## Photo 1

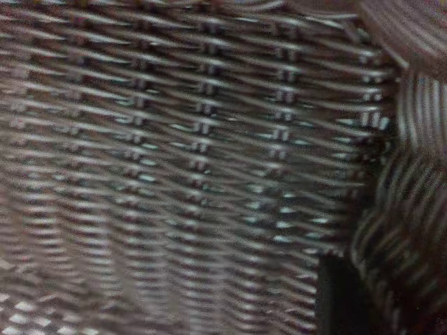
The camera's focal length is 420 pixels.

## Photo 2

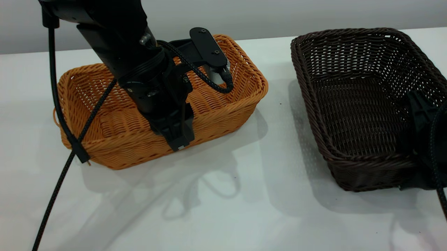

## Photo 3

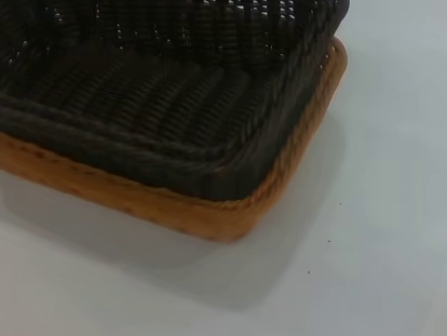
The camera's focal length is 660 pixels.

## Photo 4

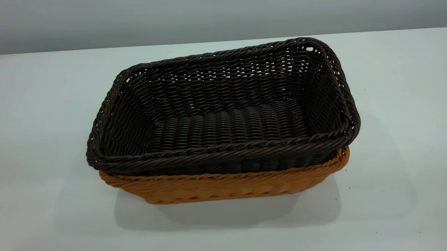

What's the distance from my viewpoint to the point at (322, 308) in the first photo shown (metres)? 0.123 metres.
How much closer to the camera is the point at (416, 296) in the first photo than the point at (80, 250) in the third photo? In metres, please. 0.366 metres.
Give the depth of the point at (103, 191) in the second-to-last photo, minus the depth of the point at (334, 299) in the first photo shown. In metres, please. 0.325 metres.
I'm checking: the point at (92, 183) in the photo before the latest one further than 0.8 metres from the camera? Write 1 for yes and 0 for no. 0
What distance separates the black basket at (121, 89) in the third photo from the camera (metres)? 0.551 metres.
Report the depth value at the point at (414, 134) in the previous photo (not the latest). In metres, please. 0.521 metres.
